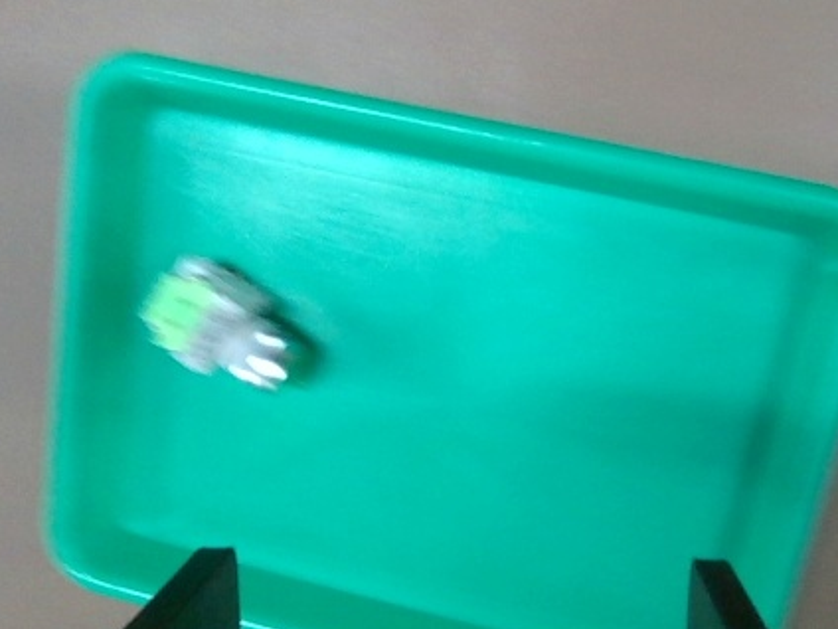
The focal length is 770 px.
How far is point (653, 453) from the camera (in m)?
0.340
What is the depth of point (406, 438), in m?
0.354
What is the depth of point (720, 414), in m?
0.332
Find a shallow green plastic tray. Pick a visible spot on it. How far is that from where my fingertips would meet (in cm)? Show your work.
Where the fingertips would meet: pixel (464, 601), depth ~ 16.4 cm
Shallow green plastic tray: pixel (582, 386), depth ~ 33.8 cm
Forward = object depth - fingertip depth = 33.8 - 16.4 = 17.4 cm
Right of the fingertips ~ 4.1 cm
Down from the fingertips ~ -2.9 cm
Straight-line distance = sqrt(forward**2 + right**2 + down**2) = sqrt(17.4**2 + 4.1**2 + (-2.9)**2) = 18.1 cm
